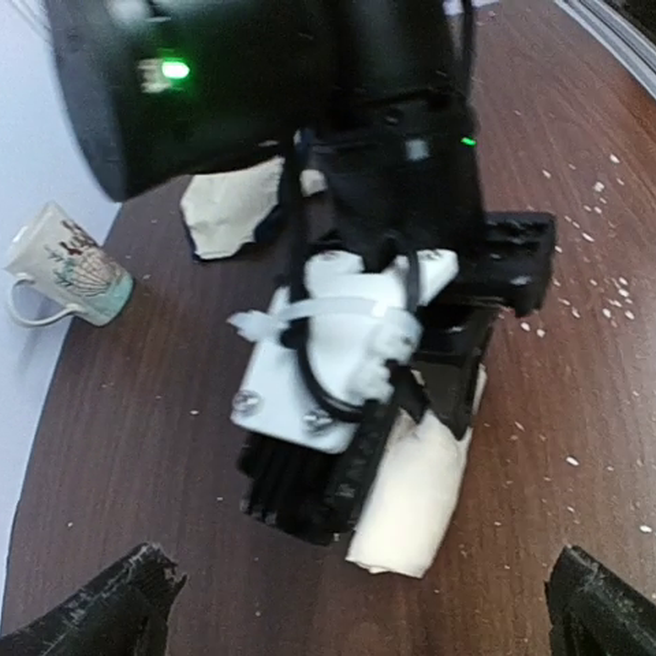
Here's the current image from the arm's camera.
The distance separating the cloth at [402, 526] from the fingertips is 10 centimetres.
